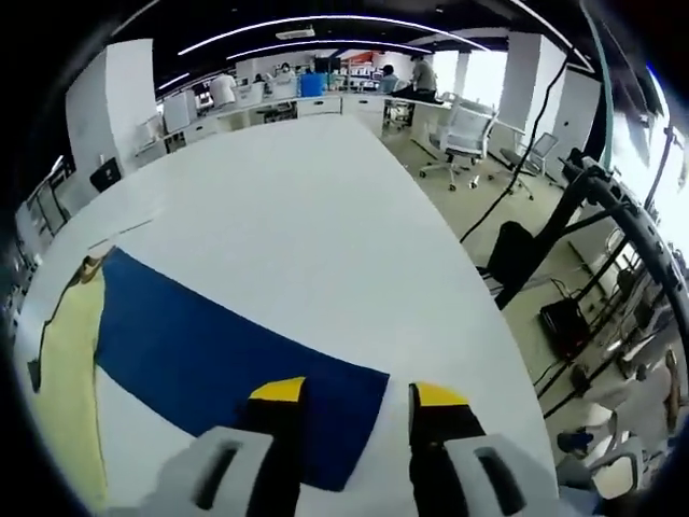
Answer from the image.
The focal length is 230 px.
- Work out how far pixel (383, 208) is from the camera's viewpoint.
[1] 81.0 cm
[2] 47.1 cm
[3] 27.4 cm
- 3
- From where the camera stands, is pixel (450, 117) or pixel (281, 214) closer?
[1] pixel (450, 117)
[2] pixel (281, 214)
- 2
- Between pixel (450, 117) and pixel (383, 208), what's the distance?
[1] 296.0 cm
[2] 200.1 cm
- 2
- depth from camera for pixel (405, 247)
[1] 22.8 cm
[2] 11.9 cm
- 1
